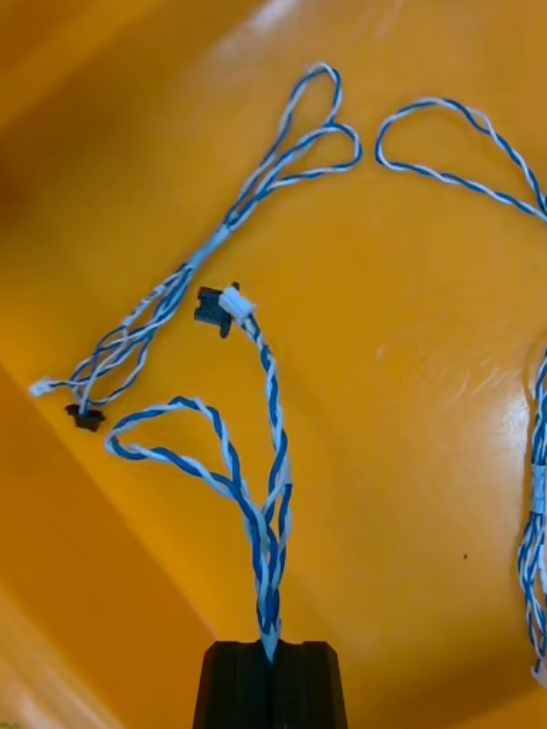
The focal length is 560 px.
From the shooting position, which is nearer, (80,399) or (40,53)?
(40,53)

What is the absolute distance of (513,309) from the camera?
19.3 centimetres

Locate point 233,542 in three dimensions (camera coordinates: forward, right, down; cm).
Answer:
(22.4, -1.6, 7.2)

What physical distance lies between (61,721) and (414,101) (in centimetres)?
22.8

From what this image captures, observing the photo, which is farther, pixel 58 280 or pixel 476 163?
pixel 58 280

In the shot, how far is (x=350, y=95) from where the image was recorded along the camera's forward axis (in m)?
0.182

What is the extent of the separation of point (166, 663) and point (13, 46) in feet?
0.712

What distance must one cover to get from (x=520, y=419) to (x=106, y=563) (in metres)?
0.163

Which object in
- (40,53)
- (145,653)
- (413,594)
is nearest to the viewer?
(40,53)

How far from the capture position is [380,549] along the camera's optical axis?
22.0 centimetres

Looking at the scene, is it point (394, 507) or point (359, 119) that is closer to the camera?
point (359, 119)

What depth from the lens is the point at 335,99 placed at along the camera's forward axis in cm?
18.2

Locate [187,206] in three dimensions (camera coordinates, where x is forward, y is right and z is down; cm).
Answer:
(19.5, -3.0, -5.4)

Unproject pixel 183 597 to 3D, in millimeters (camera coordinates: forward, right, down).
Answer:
(233, -38, 99)

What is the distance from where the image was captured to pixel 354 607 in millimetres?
228

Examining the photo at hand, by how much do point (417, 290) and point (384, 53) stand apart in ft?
0.247

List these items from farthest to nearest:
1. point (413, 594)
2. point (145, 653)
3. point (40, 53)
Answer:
point (413, 594), point (145, 653), point (40, 53)

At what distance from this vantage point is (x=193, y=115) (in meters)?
0.188

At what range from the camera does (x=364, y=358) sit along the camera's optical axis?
20.2 centimetres

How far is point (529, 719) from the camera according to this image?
0.226 meters

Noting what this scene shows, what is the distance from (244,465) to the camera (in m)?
0.216

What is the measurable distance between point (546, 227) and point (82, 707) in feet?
0.706
